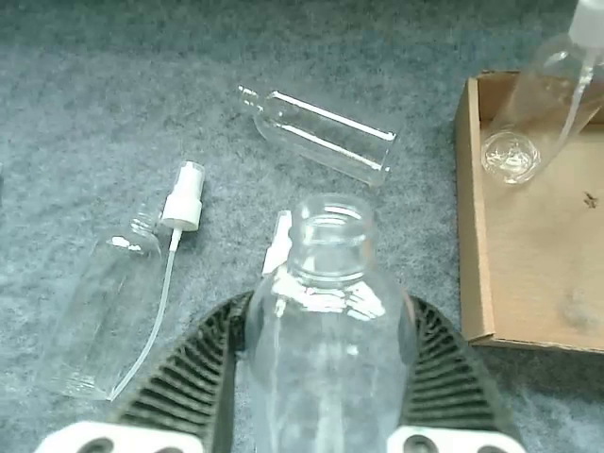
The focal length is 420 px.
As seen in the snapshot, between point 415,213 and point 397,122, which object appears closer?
point 415,213

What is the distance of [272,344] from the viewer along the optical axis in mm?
113

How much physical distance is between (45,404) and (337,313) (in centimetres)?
22.6

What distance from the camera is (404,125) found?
0.295m

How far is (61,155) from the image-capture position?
1.008 ft

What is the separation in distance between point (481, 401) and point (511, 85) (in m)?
0.224

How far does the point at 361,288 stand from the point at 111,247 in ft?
0.721

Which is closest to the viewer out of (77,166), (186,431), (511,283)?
(186,431)

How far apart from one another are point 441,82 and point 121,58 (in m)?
0.244

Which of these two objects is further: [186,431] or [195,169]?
[195,169]

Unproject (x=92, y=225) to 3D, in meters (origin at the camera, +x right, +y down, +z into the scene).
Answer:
(-0.147, -0.001, 0.286)

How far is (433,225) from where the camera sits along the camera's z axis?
0.882 feet

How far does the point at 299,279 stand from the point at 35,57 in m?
0.349

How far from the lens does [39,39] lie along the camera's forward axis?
347 millimetres

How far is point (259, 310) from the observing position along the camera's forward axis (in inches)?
4.58

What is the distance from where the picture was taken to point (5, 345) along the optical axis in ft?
0.857

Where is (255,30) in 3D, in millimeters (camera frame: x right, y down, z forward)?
(-45, -153, 333)

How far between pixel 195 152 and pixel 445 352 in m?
0.245

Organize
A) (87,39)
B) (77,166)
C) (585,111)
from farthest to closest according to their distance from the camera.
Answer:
(87,39) → (77,166) → (585,111)

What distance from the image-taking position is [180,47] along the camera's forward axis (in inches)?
13.11

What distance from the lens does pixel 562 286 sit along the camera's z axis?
251mm

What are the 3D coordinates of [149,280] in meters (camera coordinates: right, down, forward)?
(-0.103, 0.034, 0.269)

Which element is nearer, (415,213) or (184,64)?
(415,213)
